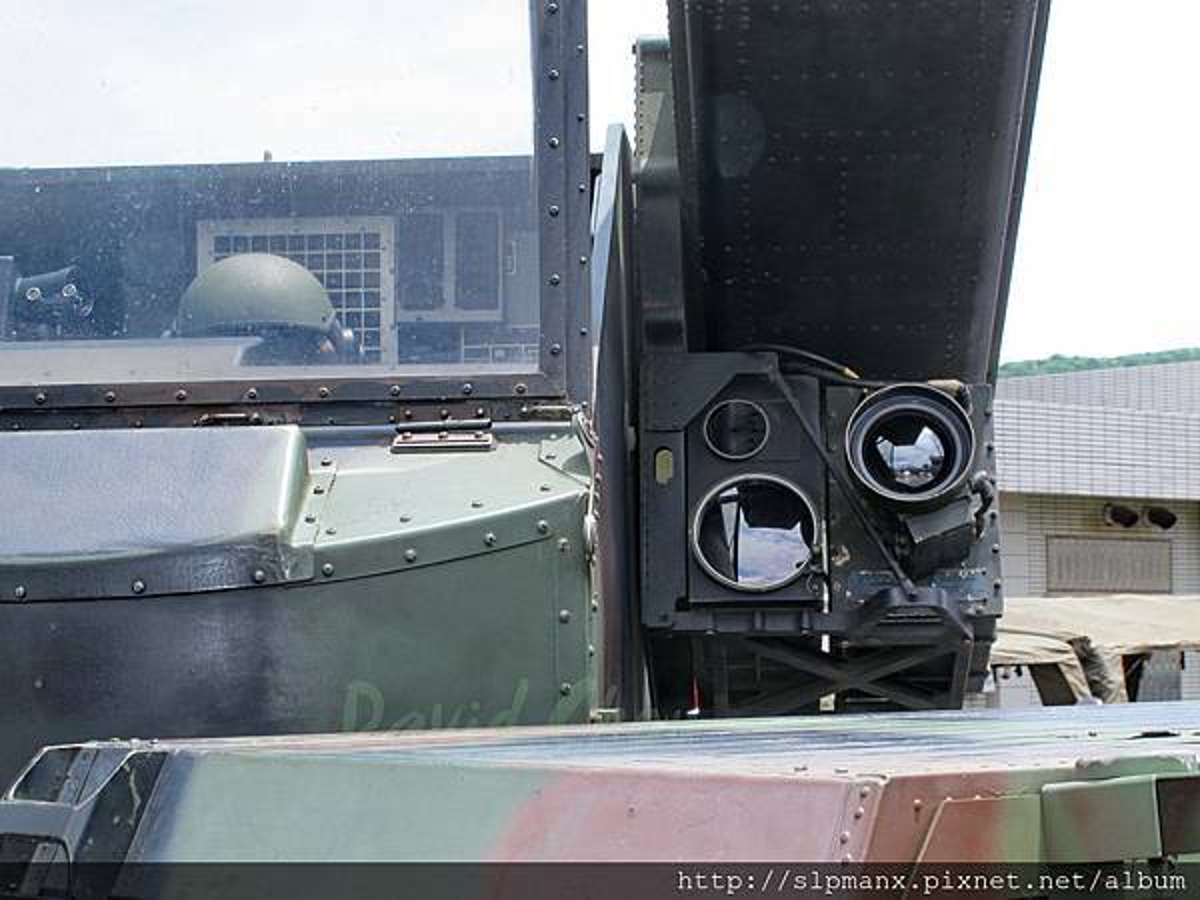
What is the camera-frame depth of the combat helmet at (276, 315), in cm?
350.6
